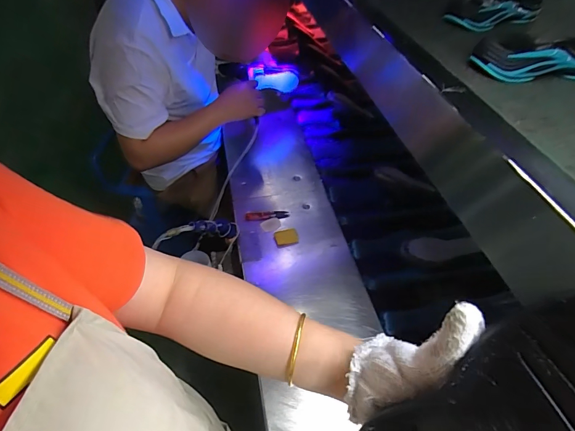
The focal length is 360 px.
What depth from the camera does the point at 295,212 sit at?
88.7 centimetres

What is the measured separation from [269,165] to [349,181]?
0.910ft

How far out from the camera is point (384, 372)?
256mm

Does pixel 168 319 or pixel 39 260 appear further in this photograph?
pixel 168 319

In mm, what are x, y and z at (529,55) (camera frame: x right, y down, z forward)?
(291, -193, 453)

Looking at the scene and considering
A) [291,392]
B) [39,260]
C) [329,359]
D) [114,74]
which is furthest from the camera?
[114,74]

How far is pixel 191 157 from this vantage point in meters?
1.091

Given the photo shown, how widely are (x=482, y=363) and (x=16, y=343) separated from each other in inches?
9.66

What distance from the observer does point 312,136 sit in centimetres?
121.5

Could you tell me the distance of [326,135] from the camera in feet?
3.996

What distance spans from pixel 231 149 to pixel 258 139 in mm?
85

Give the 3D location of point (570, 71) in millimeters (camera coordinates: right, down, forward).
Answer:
(359, -184, 481)

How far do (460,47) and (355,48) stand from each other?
41.7cm

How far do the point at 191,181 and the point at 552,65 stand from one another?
90.4 cm

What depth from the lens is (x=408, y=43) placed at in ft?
1.773

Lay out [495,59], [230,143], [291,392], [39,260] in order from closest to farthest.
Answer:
[39,260] → [495,59] → [291,392] → [230,143]

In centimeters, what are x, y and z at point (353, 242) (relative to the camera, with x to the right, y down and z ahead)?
(15.8, 6.5, 88.6)

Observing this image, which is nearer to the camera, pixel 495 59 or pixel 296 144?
pixel 495 59

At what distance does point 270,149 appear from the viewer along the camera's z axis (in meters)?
1.061

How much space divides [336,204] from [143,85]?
0.554 meters

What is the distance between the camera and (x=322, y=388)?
0.306 m

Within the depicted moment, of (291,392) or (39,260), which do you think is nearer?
(39,260)

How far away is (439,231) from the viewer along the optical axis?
895 mm
